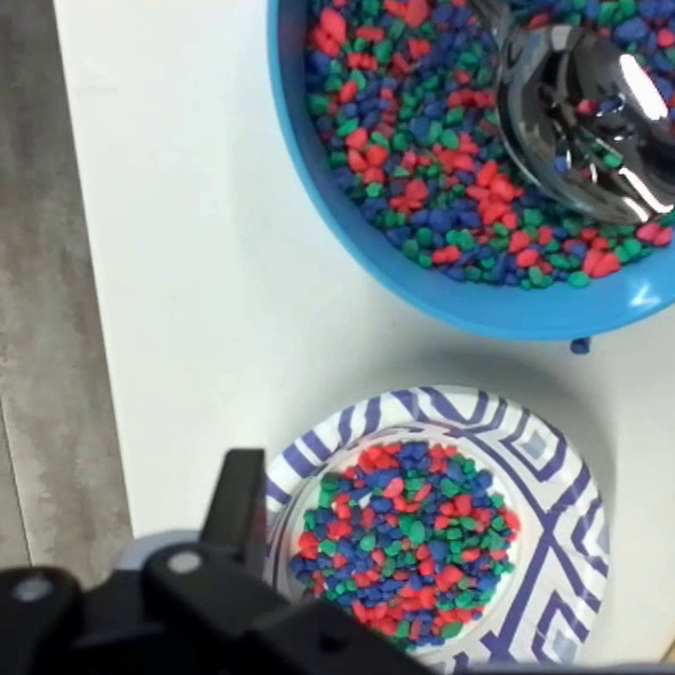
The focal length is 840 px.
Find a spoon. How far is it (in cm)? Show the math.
Location: (590, 121)
Endpoints: (499, 121), (653, 81)
Apparent size = √((653 − 499)² + (121 − 81)²) = 159 px
True size ≈ 5.0 cm
Distance = focal length × true size / apparent size = 840 × 5.0 / 159 = 26.4 cm
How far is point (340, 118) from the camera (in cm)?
26.1
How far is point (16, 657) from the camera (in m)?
0.10
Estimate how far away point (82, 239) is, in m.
1.12
